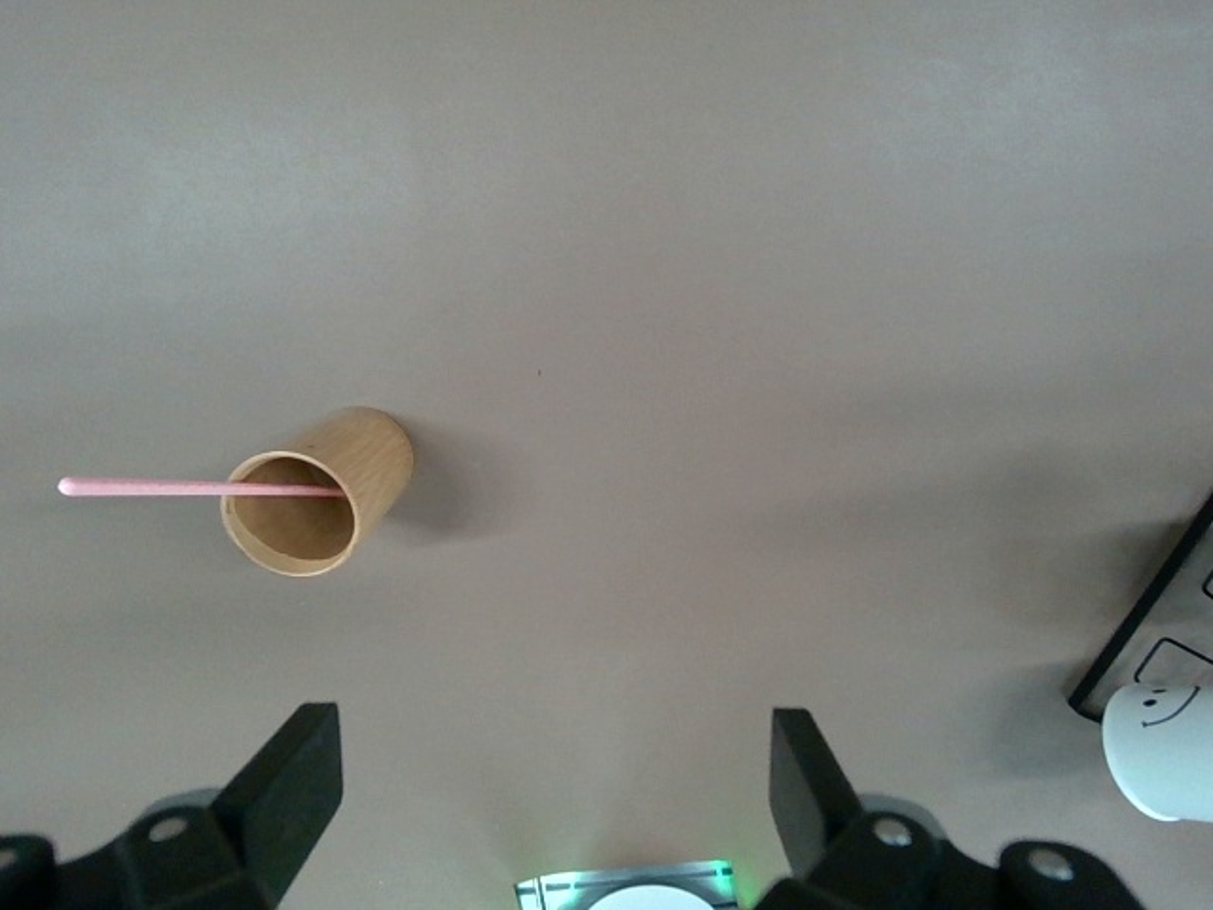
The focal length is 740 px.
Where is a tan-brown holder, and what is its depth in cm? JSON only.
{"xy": [361, 454], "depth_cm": 47.0}
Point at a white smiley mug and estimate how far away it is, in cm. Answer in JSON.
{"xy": [1157, 725], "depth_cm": 49.9}
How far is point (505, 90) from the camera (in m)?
0.48
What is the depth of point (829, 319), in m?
0.52
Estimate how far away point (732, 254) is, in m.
0.51
